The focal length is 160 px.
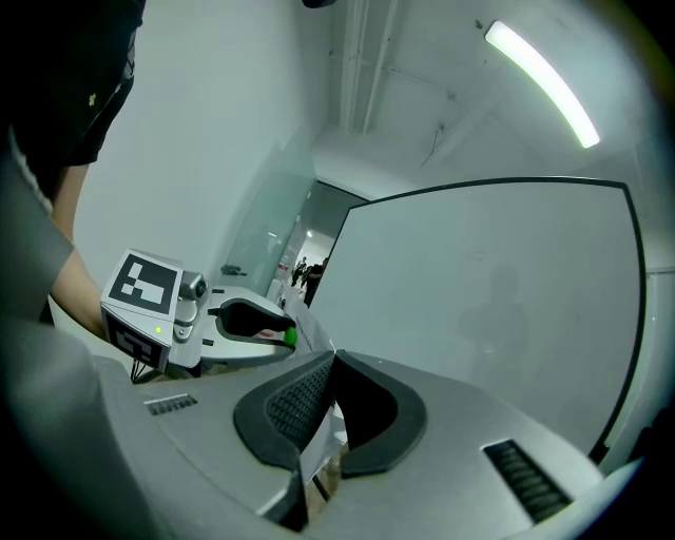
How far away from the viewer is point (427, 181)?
1976 mm

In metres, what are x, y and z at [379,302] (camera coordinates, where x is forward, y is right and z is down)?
(0.539, 0.141, 0.119)

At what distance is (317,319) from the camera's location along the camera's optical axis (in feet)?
2.61

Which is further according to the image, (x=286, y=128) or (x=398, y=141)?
(x=398, y=141)

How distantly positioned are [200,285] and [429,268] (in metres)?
0.51

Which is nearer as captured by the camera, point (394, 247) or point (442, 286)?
point (442, 286)

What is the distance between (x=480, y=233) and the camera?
1.113ft

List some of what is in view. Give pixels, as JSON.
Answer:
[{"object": "sheet", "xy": [316, 452]}]

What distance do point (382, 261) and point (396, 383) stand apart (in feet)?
1.84

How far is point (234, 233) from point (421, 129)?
2.71m

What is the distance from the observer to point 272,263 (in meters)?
1.70

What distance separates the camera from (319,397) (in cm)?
8.2

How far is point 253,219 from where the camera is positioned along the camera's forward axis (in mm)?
1117

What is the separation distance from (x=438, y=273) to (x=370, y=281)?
0.26 metres

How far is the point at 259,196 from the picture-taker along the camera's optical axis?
108.2 centimetres

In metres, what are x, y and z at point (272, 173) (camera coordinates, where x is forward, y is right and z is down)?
(1.109, -0.526, -0.755)

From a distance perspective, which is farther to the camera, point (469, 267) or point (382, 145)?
point (382, 145)

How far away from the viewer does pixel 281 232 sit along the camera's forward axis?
5.369 ft
